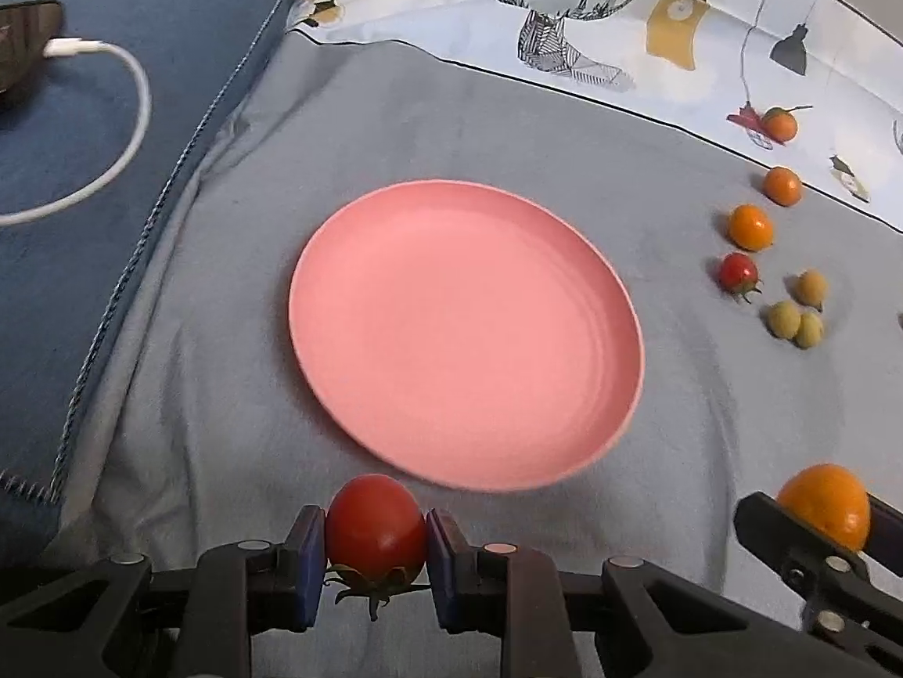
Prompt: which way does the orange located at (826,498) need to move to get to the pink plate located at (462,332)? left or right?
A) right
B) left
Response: B) left

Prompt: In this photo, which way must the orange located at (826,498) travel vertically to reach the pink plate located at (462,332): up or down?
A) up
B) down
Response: A) up

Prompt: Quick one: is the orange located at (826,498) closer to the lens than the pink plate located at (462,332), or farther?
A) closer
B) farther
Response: A) closer

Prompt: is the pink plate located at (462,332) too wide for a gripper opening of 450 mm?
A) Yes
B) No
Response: B) No

